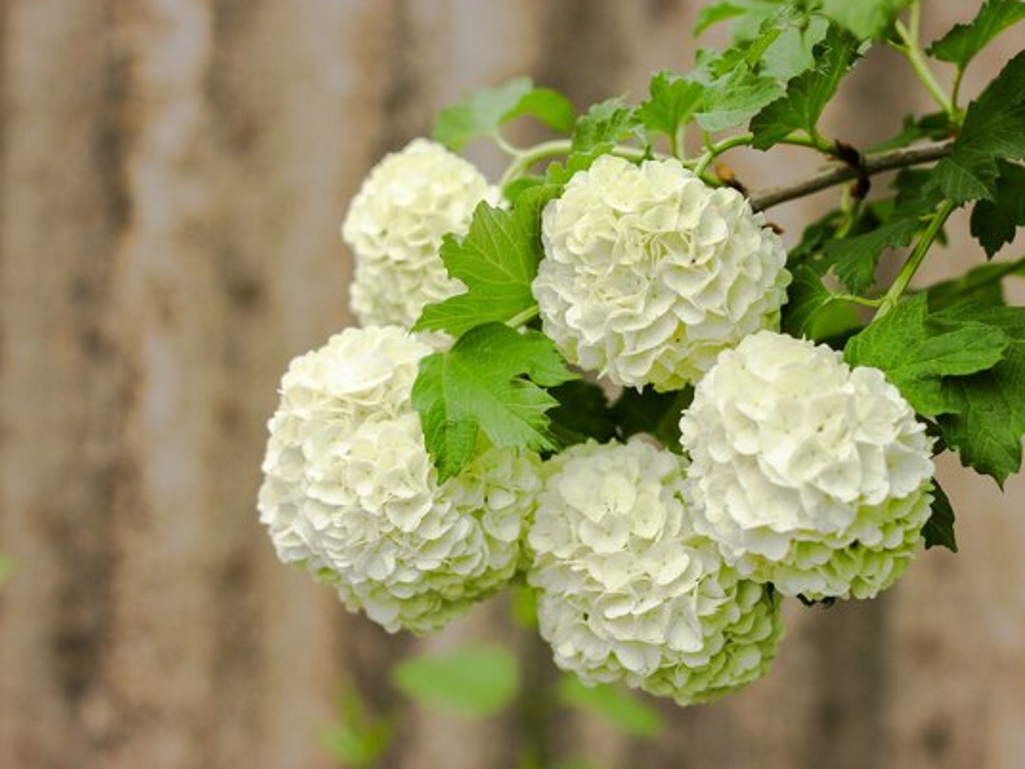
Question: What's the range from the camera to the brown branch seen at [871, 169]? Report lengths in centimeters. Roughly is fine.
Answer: about 52 cm

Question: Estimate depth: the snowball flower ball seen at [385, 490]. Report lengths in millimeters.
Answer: about 488 mm

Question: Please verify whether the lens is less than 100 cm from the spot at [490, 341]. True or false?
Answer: true

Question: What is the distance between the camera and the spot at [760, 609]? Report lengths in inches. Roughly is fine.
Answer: about 19 in

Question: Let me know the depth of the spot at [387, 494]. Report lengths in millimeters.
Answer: about 488 mm

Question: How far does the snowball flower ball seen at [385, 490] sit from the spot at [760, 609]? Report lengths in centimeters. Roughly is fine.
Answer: about 9 cm

